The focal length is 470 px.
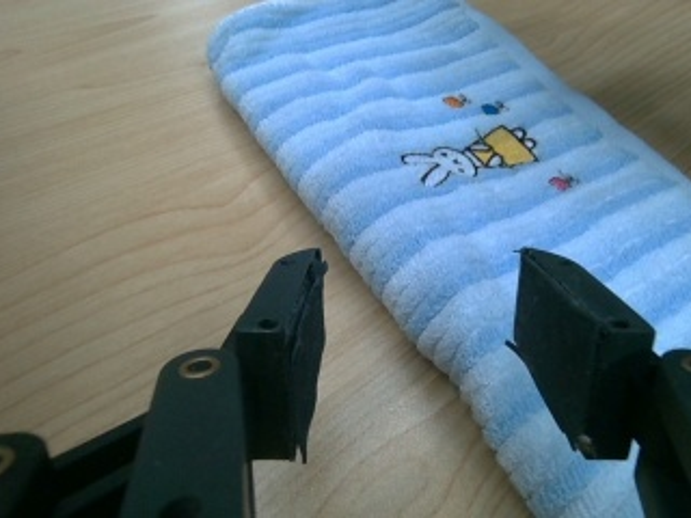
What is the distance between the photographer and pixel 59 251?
0.563ft

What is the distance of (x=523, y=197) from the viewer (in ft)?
0.548

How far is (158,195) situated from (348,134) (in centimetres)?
7.9

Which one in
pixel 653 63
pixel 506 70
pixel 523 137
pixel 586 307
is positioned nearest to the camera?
pixel 586 307

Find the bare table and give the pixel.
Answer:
[76, 195]

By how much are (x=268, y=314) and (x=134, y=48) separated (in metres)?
0.236

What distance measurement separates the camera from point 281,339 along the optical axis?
0.071 m

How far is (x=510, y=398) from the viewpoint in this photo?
12.2cm

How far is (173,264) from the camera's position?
16.8 centimetres

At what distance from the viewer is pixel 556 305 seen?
8.2cm

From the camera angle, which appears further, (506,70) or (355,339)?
(506,70)

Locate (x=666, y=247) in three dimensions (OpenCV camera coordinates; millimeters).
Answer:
(110, -4, 154)

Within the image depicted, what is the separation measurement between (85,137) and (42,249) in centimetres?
6.2

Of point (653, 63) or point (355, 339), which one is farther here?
point (653, 63)

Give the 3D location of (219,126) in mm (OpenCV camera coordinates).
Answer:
(-57, -60, 215)

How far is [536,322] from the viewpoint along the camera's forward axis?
90 millimetres

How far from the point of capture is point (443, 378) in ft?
0.465

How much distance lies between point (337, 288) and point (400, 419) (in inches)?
1.93
